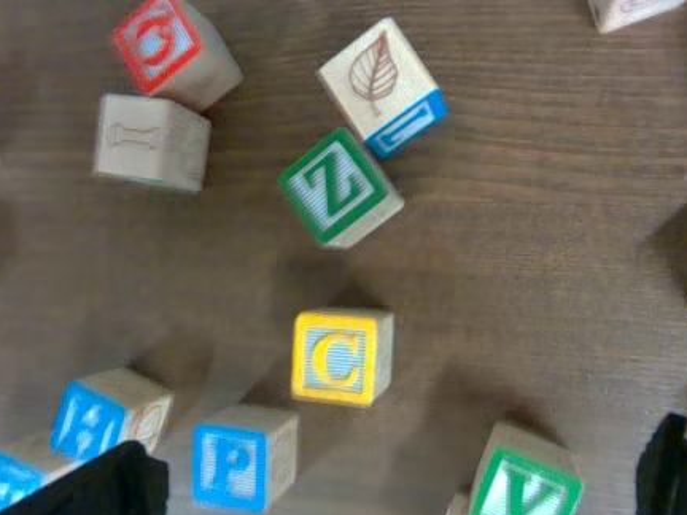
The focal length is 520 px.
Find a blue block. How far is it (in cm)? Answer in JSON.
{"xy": [231, 455], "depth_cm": 19.2}
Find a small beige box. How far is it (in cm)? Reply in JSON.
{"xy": [153, 135], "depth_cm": 19.7}
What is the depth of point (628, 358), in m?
0.19
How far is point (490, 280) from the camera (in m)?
0.20
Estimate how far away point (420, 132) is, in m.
0.20
